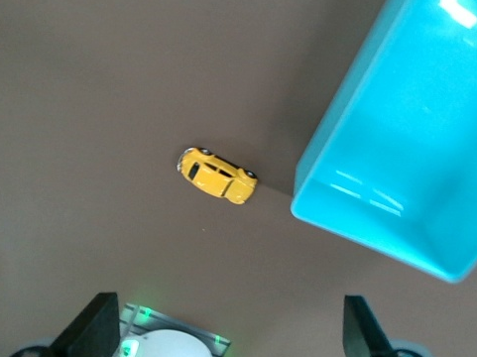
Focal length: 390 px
Input: Would the gripper still be short of the car after advancing 6 inches in the direction it points?
Output: Yes.
Input: the move, not forward, that aims the claw at the empty bin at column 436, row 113?
Output: 9.5 inches right, 3.4 inches up.
Input: how to center the jaws on the car? left or right, up or down, how much
Output: 1.6 inches left, 0.2 inches up.
Input: What's the forward offset of the empty bin from the fingertips along the tool axis?
Output: About 13.4 inches.
